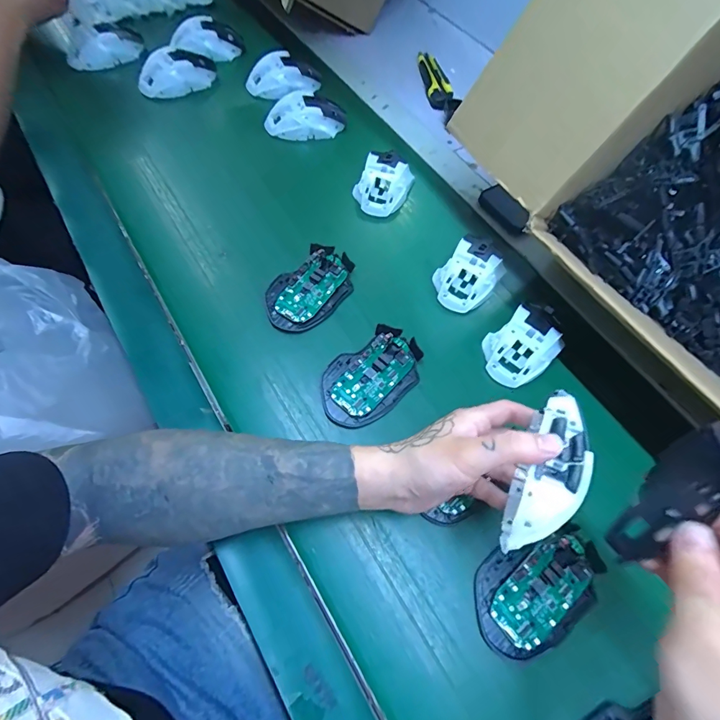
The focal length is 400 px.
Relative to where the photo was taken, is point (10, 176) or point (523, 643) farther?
point (10, 176)

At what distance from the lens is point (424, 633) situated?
1.016ft

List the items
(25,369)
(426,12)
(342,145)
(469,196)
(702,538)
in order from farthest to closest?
(426,12)
(342,145)
(469,196)
(25,369)
(702,538)

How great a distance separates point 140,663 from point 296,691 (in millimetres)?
207

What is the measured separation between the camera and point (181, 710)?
36.8 cm

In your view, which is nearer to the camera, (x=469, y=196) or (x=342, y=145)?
(x=469, y=196)

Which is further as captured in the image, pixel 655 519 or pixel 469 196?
pixel 469 196

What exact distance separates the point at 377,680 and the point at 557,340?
343 mm

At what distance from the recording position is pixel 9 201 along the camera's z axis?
59.7cm

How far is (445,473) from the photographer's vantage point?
0.262m

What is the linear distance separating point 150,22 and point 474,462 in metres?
0.896

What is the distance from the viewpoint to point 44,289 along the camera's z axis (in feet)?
1.526

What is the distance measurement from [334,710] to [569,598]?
200mm

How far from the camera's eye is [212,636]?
412 mm

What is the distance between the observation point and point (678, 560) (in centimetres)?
21.5

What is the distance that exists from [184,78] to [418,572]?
0.704 m

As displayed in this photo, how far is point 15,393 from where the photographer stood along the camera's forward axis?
0.444 m

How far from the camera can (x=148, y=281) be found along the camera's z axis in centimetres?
44.7

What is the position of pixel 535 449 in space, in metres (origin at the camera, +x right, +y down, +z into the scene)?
(0.109, 0.056, 0.245)

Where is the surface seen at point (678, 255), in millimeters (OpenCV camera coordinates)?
(291, -96, 361)

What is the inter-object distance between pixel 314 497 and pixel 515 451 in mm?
142

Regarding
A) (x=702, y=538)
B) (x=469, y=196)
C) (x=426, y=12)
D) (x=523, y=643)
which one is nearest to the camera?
(x=702, y=538)

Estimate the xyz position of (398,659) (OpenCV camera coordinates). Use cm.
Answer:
(3.0, 23.3, 30.8)
